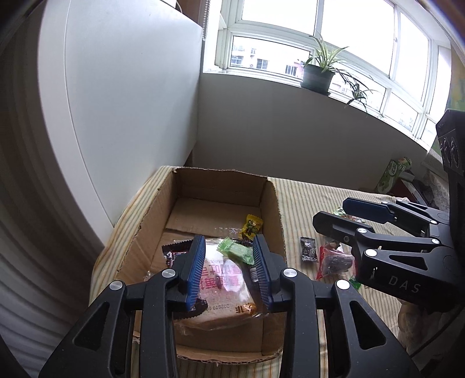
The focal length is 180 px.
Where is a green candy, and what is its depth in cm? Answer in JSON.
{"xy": [237, 251], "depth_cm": 20.4}
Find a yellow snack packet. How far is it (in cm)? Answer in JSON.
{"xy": [252, 225], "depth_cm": 27.0}
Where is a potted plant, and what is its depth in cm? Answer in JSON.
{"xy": [316, 76], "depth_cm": 56.4}
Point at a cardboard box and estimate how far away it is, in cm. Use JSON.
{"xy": [275, 203], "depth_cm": 25.2}
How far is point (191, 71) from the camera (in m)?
0.492
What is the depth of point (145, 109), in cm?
28.8
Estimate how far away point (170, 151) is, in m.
0.479
